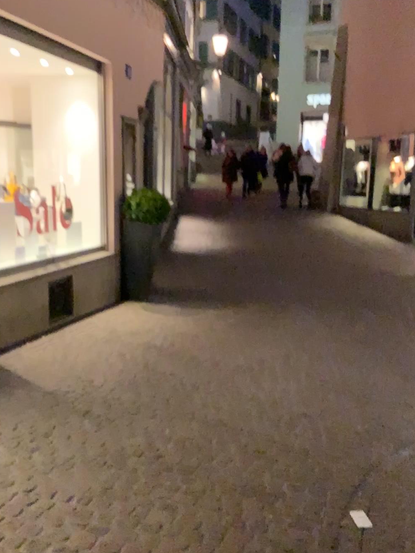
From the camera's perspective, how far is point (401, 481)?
364cm

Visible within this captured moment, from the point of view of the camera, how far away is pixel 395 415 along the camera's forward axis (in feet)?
16.3

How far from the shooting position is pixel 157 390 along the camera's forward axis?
4.83 meters

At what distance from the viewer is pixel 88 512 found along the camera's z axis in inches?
113

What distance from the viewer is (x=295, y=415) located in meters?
4.67

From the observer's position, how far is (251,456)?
380 cm

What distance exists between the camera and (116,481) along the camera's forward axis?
10.6 feet

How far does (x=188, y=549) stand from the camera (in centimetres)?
262

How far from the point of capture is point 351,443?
4.23m
